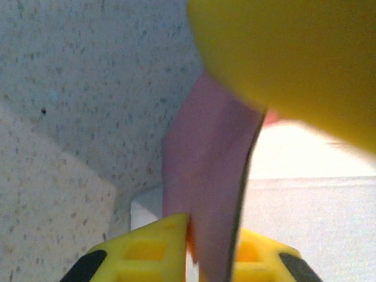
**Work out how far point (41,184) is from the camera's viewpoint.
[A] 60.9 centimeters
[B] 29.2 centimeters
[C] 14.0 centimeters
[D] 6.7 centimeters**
C

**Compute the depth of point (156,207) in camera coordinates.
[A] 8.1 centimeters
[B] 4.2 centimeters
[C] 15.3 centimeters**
C

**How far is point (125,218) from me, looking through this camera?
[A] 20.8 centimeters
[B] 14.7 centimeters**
B

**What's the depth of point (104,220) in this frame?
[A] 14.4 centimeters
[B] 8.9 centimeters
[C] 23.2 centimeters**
A

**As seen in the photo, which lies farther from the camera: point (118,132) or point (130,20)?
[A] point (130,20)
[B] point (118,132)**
A

